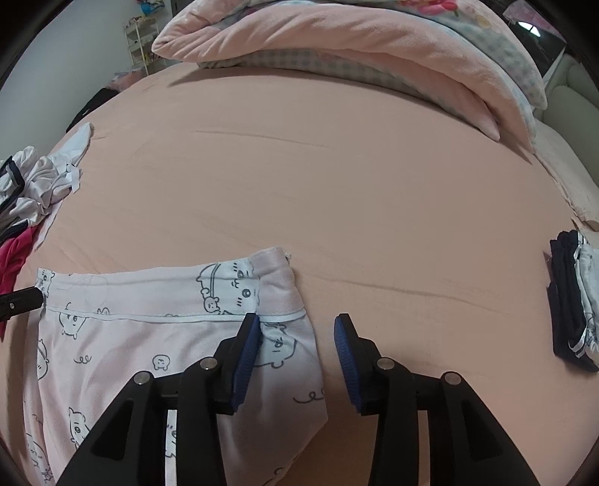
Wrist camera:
1. Quick one: depth of the spot at pixel (x=172, y=134) in centimetres?
25.2 centimeters
2. What's the depth to the spot at pixel (x=228, y=402) in centimetres?
6.0 centimeters
3. What's the depth to the spot at pixel (x=283, y=196) in centimetres?
17.8 centimeters
4. i need the depth for the spot at pixel (x=363, y=195)
I need it in centimetres.
17.8 centimeters
5. Is the camera more than 6 centimeters away from the spot at pixel (x=494, y=297)?
yep
6. From the camera, how far is the spot at pixel (x=401, y=350) in centimetres?
11.6 centimeters
7. What distance is there between the spot at pixel (x=401, y=350) and the spot at pixel (x=494, y=297) in centimetres?
9.5 centimeters
